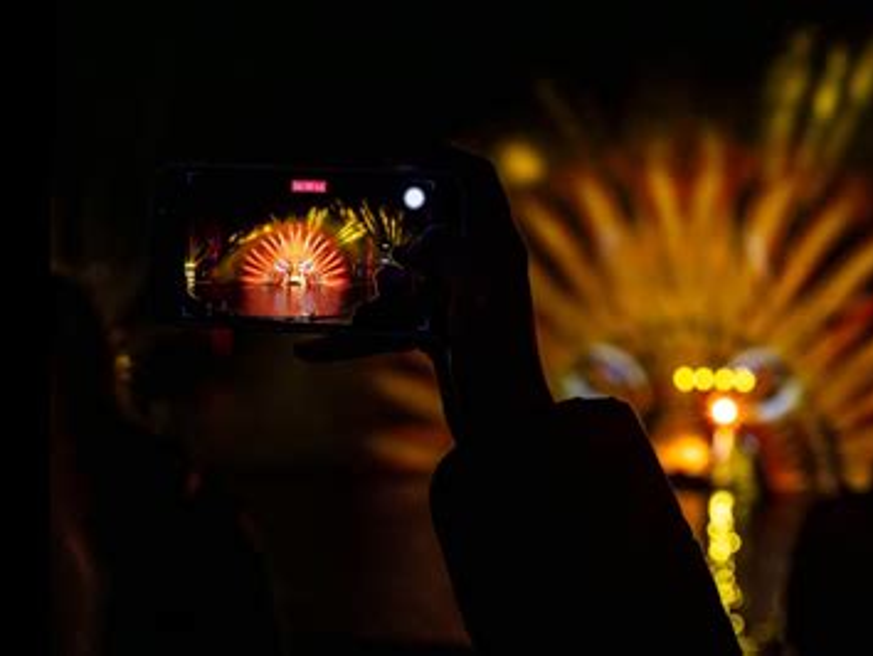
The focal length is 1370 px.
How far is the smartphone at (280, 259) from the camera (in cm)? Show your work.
Edges: (155, 215), (440, 219)
True span across the view ≈ 20.0 cm
Span in pixels = √((440 − 155)² + (219 − 215)²) = 285 px
Distance = focal length × true span ÷ span in pixels = 1370 × 20.0 ÷ 285 = 96.1 cm
